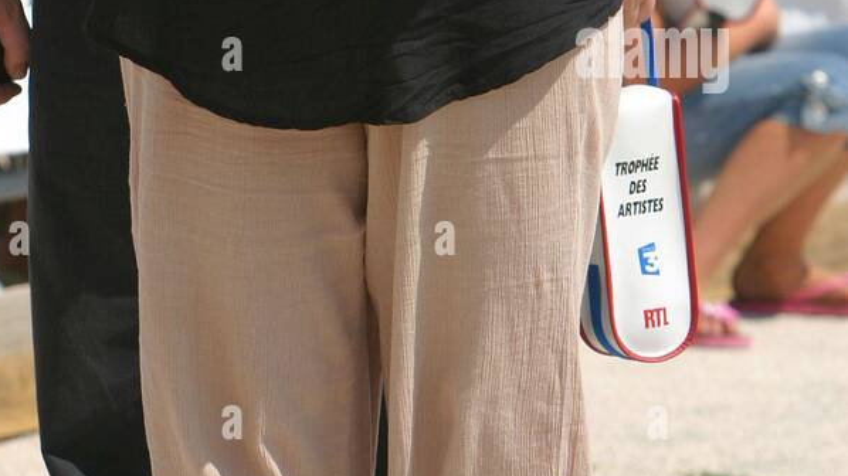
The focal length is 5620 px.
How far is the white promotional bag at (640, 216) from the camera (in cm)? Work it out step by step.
Edges: (653, 33), (606, 355)
True span ~ 36.5 cm
Span in pixels = sqrt((653 - 606)**2 + (355 - 33)**2) = 325 px
Distance from the camera = focal length * true span / span in pixels = 5620 * 36.5 / 325 = 631.2 cm
